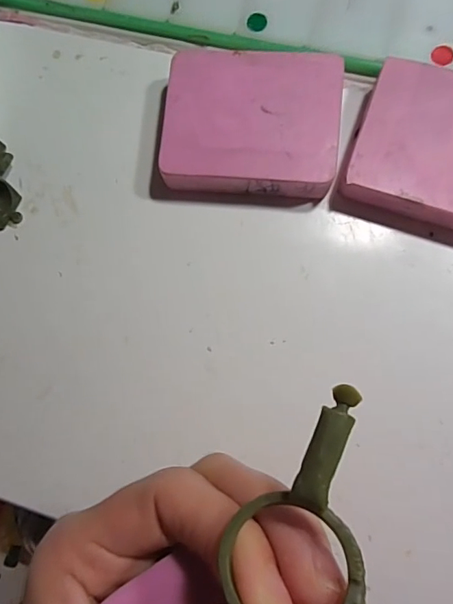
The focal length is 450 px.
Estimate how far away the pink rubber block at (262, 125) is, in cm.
23.0
